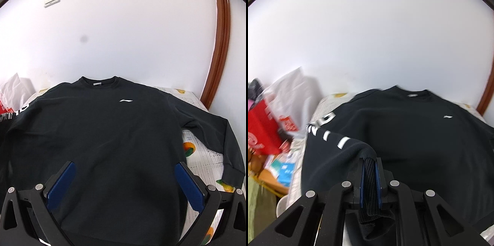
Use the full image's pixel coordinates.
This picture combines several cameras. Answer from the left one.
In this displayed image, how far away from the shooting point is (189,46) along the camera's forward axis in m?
0.40

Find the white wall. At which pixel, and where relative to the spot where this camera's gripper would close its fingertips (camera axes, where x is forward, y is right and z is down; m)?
(123, 41), offset (0.297, -0.005, -0.399)

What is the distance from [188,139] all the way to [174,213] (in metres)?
0.22

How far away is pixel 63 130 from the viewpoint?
1.036 ft

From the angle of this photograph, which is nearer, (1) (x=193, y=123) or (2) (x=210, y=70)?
(1) (x=193, y=123)

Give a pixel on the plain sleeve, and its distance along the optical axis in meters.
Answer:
(223, 140), 0.275 meters

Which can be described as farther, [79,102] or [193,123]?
[79,102]

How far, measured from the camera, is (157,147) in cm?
25.9

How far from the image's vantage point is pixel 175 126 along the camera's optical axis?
28.7 cm

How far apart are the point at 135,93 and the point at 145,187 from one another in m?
0.37

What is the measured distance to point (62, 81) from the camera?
547 mm

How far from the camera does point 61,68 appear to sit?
1.642ft

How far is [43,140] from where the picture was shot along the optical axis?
285 mm

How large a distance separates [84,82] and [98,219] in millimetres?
535

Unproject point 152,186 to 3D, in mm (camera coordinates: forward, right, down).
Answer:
(191, 55, 120)

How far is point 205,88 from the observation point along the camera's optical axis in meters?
0.52

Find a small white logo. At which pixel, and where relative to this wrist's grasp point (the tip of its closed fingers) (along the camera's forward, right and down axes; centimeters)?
(126, 100), offset (30.0, 0.9, -12.5)

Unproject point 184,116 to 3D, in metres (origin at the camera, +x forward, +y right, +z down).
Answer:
(0.311, 0.180, -0.022)

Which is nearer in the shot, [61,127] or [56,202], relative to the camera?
[56,202]

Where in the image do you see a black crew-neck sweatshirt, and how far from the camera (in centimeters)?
(94,132), 30.9 centimeters

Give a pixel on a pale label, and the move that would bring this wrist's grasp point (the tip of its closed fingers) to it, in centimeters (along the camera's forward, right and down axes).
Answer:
(97, 83), offset (39.9, -12.7, -22.9)

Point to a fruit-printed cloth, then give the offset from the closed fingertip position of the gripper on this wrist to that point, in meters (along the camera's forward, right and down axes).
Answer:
(200, 151), offset (0.144, 0.217, 0.037)

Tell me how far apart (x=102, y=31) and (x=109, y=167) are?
1.700ft
